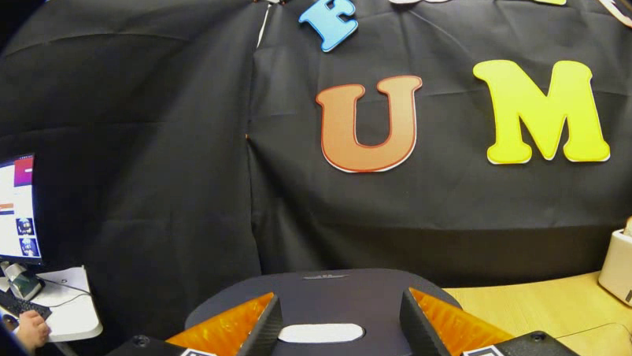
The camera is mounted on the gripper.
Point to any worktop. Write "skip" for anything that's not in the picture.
(x=535, y=305)

